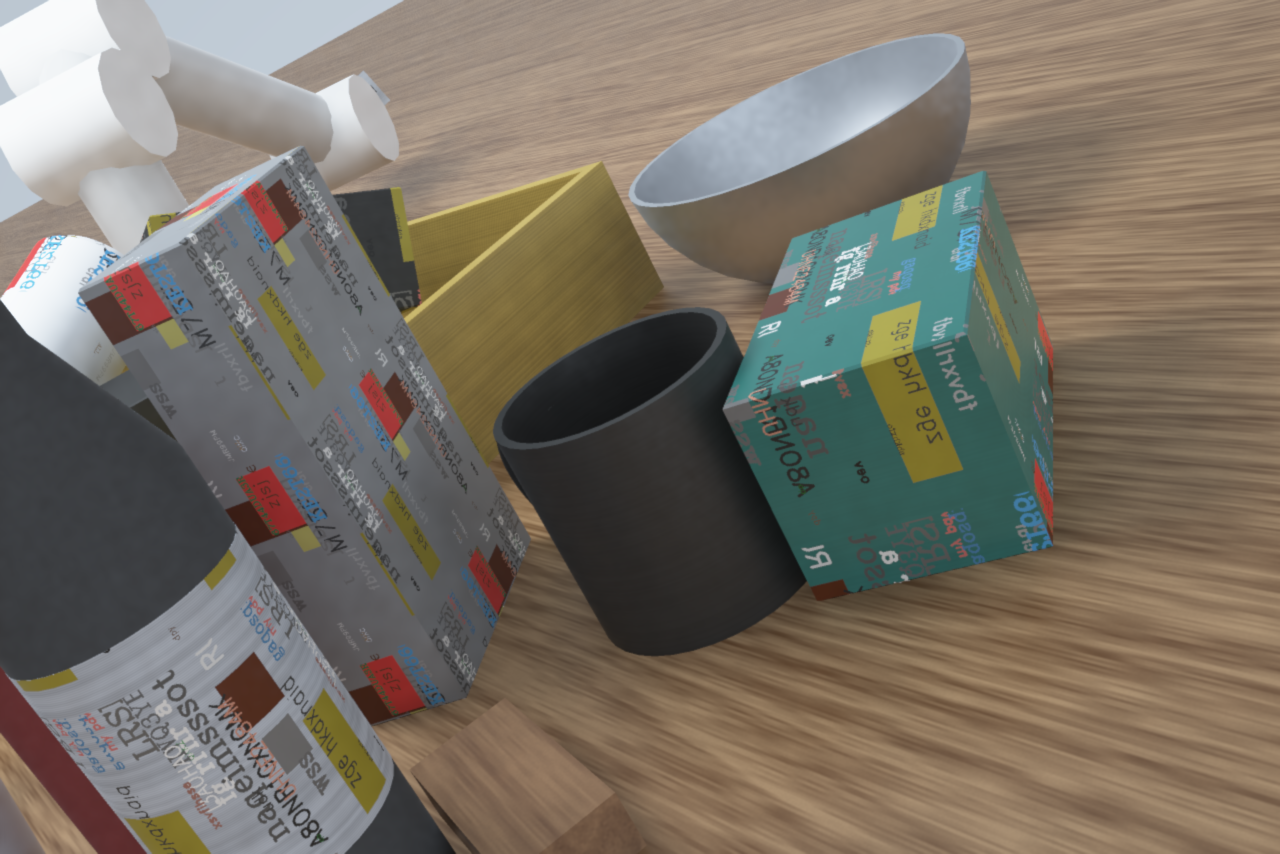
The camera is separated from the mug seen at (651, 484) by 39.3 cm.
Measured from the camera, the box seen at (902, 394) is 36.7 cm away.
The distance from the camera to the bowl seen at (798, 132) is 72.0 cm.
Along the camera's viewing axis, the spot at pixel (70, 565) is 29.2 cm out.
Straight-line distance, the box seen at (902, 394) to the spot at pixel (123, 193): 81.8 cm.
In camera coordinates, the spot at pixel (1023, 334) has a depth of 43.0 cm.
